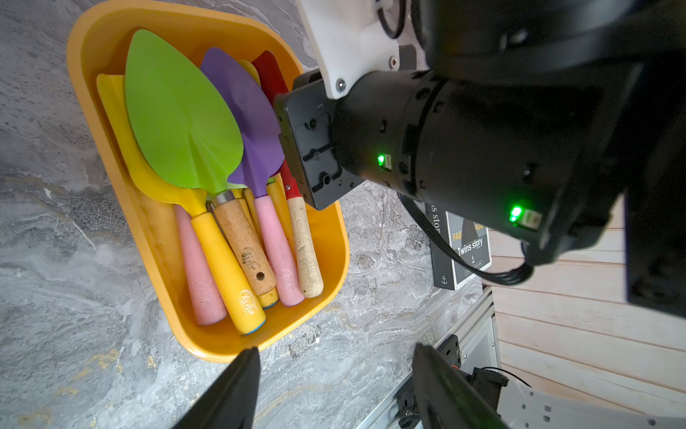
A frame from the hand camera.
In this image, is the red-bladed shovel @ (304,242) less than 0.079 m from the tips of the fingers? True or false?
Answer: false
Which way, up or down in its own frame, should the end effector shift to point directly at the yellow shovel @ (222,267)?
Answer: down
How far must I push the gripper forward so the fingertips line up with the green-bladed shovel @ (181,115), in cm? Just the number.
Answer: 11.9
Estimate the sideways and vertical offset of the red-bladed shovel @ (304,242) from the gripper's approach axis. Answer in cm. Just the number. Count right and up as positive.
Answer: -3.0, -3.2
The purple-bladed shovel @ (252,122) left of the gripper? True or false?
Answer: true
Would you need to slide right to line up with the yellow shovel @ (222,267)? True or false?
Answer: false
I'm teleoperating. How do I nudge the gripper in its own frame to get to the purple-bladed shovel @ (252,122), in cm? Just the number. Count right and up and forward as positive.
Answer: -6.9, 6.5, 15.0
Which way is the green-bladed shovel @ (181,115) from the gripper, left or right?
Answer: left
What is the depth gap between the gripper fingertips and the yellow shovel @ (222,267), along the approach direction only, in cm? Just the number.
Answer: 9.3
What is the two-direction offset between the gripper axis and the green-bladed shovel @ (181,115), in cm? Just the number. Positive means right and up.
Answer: -10.9, 7.3
